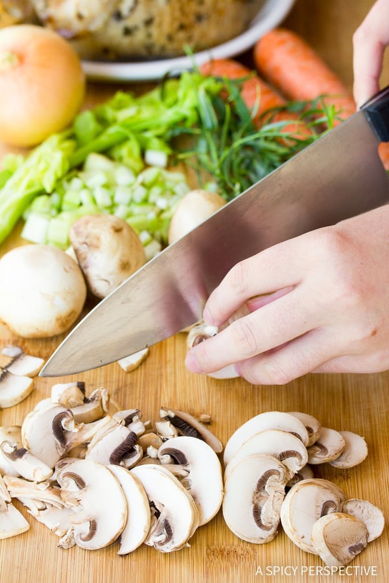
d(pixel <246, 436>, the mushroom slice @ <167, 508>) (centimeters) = 6.3
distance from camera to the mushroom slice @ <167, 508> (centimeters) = 48.5
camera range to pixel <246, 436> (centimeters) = 51.5
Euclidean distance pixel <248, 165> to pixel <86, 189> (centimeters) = 12.5
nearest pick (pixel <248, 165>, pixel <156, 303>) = pixel <156, 303>
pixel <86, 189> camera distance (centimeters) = 67.2
